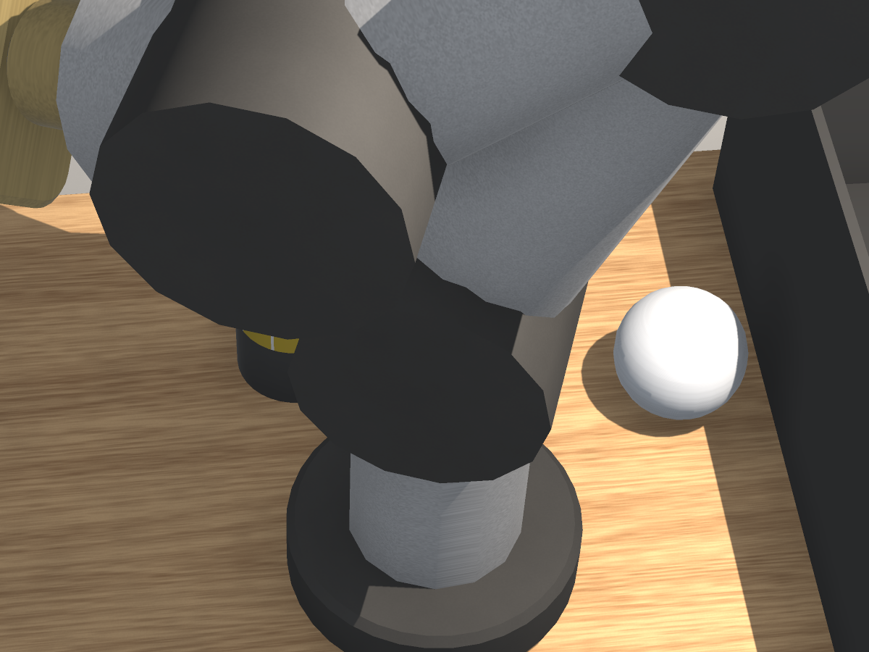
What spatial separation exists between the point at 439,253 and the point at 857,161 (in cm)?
43.9

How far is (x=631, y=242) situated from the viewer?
114.2cm

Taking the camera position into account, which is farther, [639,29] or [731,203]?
[731,203]

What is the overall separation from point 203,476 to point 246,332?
0.07m

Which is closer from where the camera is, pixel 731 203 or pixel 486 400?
pixel 486 400

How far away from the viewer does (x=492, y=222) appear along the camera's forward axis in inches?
30.07

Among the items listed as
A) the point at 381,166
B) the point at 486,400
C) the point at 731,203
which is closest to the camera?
the point at 381,166

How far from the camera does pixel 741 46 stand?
649 mm

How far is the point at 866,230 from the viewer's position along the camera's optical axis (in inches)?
45.31

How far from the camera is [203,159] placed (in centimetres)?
64.1

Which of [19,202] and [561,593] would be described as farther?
[561,593]

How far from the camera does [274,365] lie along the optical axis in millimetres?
1043

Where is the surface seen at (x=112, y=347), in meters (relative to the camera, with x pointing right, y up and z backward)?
(-0.165, -0.011, -1.082)

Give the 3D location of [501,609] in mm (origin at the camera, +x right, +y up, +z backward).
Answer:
(30, -128, -950)

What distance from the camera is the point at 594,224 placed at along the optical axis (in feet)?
2.48

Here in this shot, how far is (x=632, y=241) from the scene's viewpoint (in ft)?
3.75

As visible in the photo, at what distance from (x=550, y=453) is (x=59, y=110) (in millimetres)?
381

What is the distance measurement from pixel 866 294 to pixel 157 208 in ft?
1.19

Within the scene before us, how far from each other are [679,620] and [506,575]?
0.298 feet

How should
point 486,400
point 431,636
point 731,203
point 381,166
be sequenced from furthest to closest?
point 731,203 > point 431,636 > point 486,400 > point 381,166

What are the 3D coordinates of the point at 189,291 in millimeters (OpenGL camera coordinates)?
(-80, 11, -692)

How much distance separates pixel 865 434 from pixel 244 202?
1.218 feet

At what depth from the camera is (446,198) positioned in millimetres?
776
